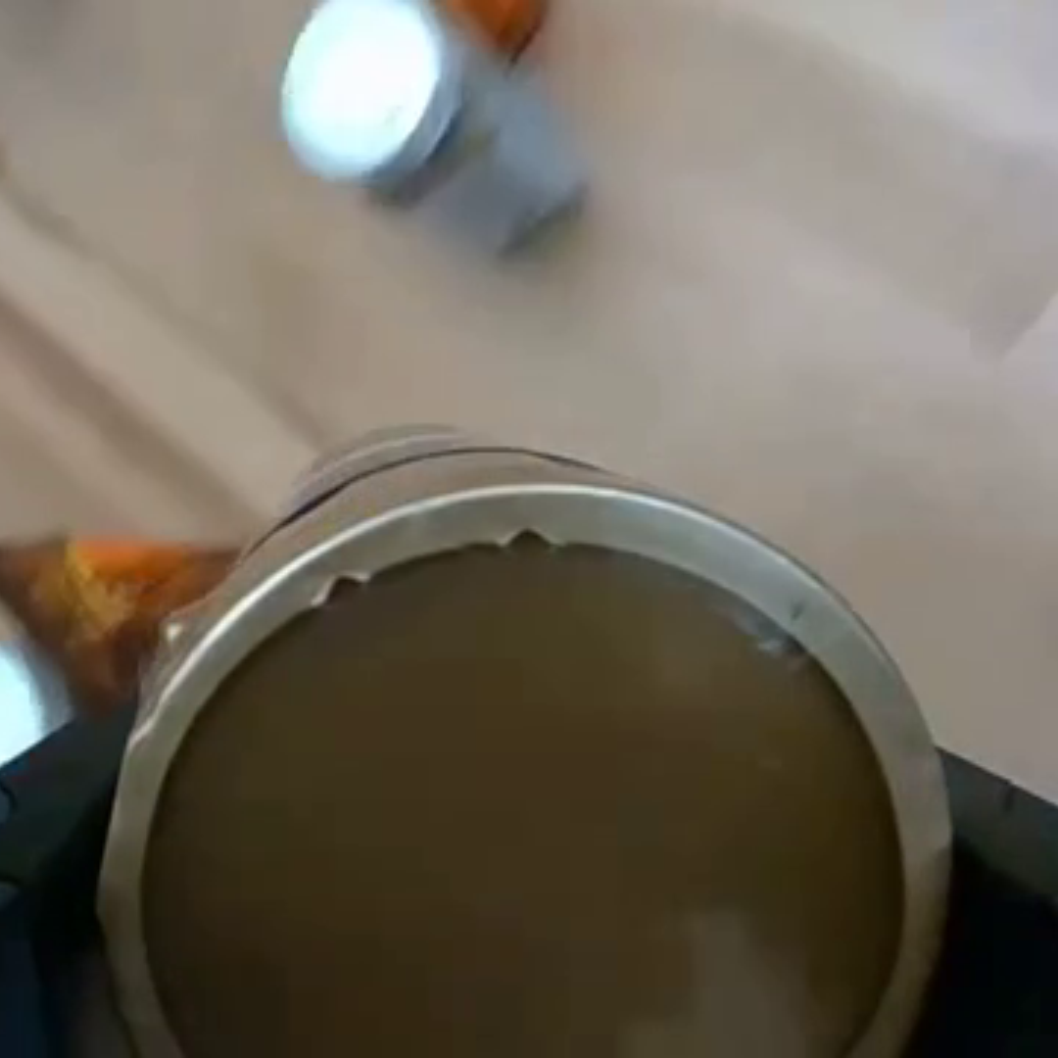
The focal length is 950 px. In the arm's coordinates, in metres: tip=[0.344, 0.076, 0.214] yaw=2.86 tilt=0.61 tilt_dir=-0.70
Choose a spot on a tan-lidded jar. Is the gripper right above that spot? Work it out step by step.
Tan-lidded jar: pixel (515, 809)
Where the gripper would land: (805, 520)
Error right in the image: about 0.019 m (as if seen from straight overhead; perspective puts the point's pixel left of the landing spot)
Error up in the image: about 0.002 m
Image right, in the arm's axes = (cos(yaw), sin(yaw)) = (cos(2.86), sin(2.86)) = (-0.961, 0.278)
Image up, in the arm's axes = (-sin(yaw), cos(yaw)) = (-0.278, -0.961)
Move = error right * image right + error up * image up = 0.019 * (-0.961, 0.278) + 0.002 * (-0.278, -0.961) = (-0.019, 0.003) m
Target = tip + move = (0.344, 0.076) + (-0.019, 0.003) = (0.325, 0.079) m
Length of the move = sqrt((-0.019)^2 + 0.003^2) = 0.019 m
Lined up (within 0.02 m)? 0.019 < 0.02, so yes
